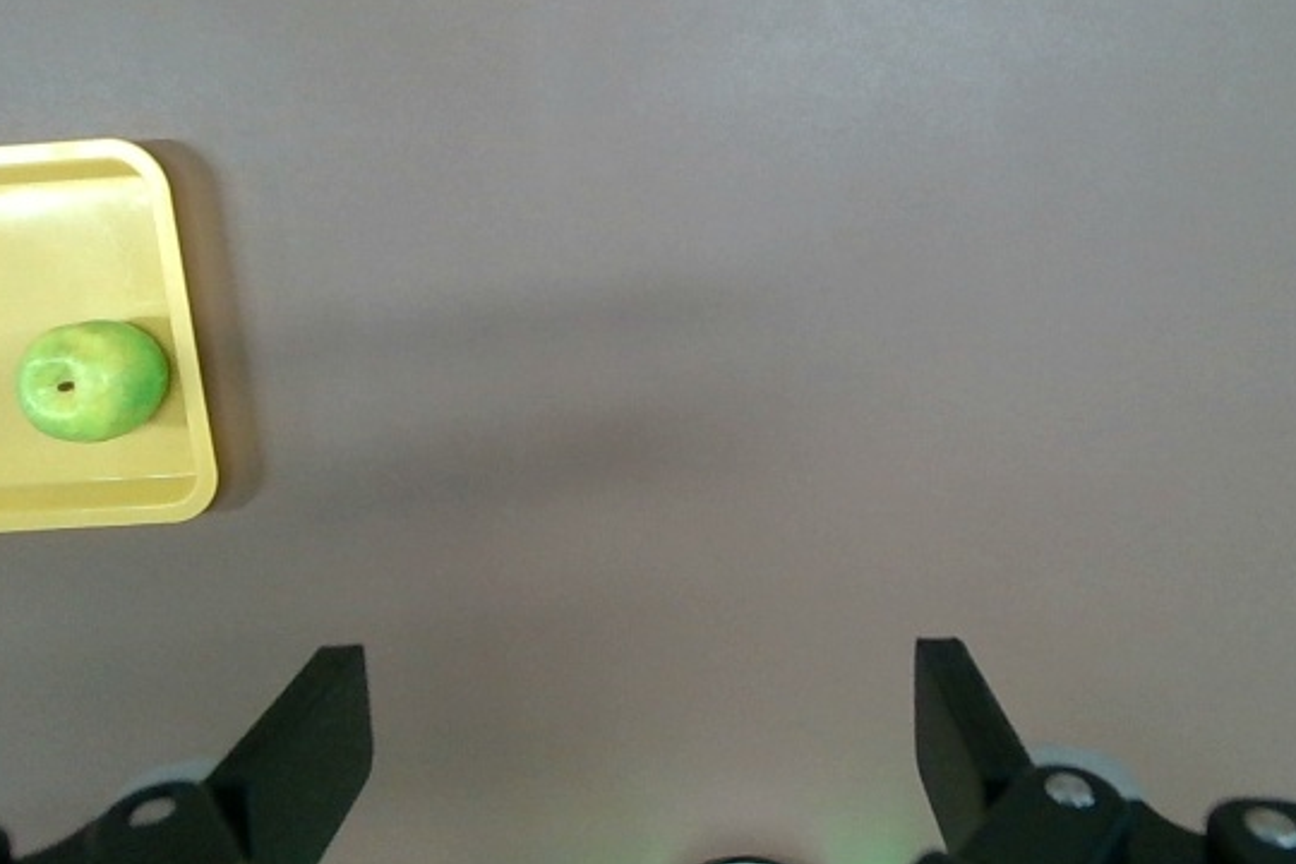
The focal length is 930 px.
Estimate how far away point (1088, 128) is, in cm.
59.9
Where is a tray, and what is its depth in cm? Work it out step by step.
Position in the image: (27, 236)
Edge pixels: (55, 142), (75, 525)
Apparent size = sqrt((75 - 55)^2 + (525 - 142)^2) = 384 px
Physical size ≈ 26.7 cm
Depth = focal length * physical size / apparent size = 930 * 26.7 / 384 = 64.7 cm
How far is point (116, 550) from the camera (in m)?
0.683
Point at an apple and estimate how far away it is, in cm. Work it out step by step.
Position in the image: (94, 382)
Edge pixels: (93, 322), (93, 442)
Apparent size = 442 - 322 = 120 px
Physical size ≈ 7.8 cm
Depth = focal length * physical size / apparent size = 930 * 7.8 / 120 = 60.5 cm
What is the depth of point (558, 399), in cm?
64.8
